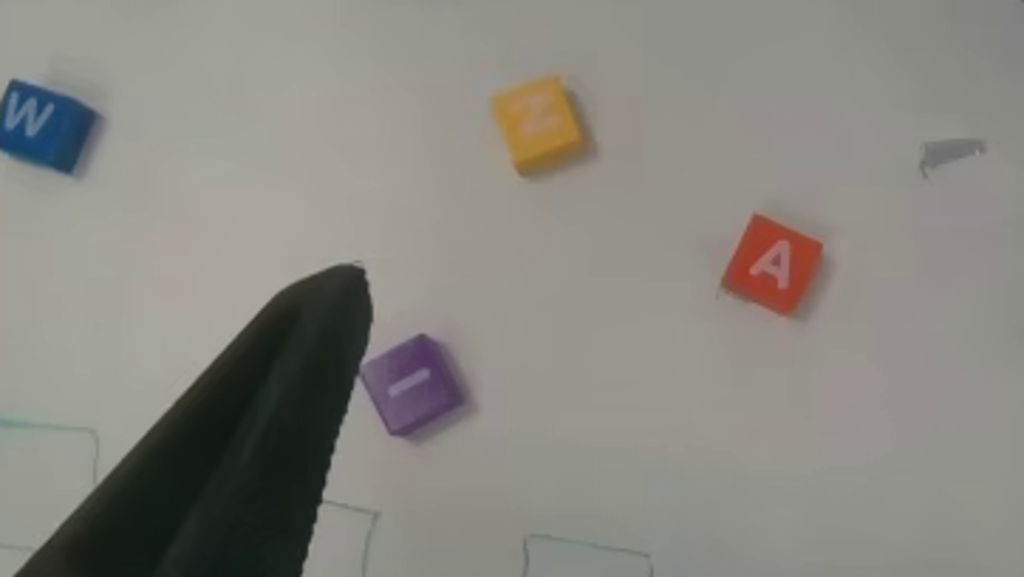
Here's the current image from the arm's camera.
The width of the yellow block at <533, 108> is 2.9 centimeters.
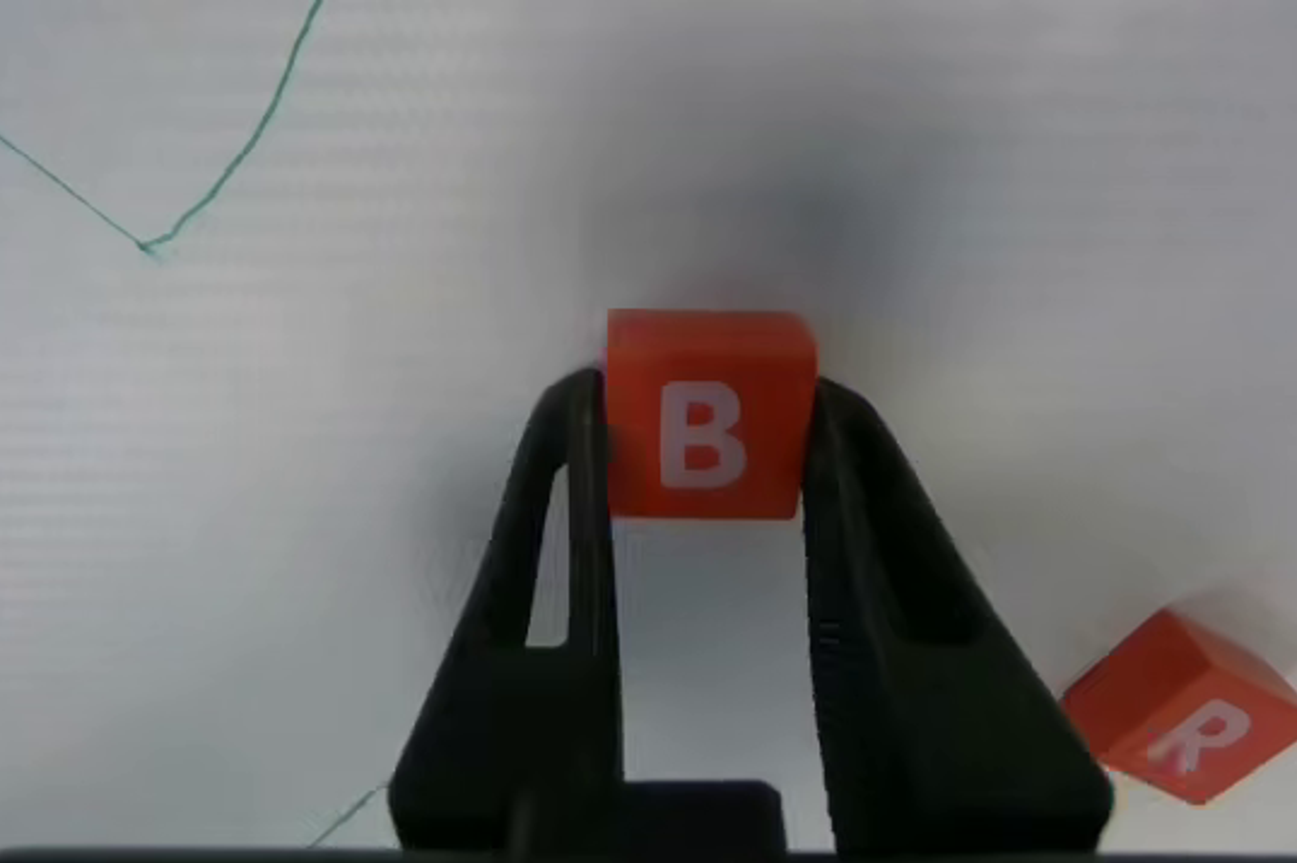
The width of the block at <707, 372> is 2.9 centimeters.
